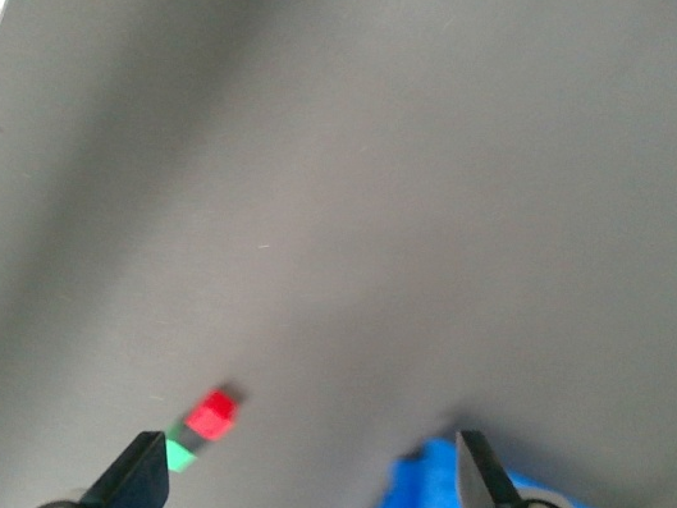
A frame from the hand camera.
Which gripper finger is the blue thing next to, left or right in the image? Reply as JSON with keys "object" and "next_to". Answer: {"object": "blue thing", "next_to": "right gripper finger"}
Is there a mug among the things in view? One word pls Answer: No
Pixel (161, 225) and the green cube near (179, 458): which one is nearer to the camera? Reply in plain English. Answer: Weighing pixel (161, 225) against the green cube near (179, 458) for camera distance, the nearer is pixel (161, 225).
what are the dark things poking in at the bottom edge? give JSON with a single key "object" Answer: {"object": "gripper fingers"}
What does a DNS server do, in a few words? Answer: Translates domain names to IP addresses
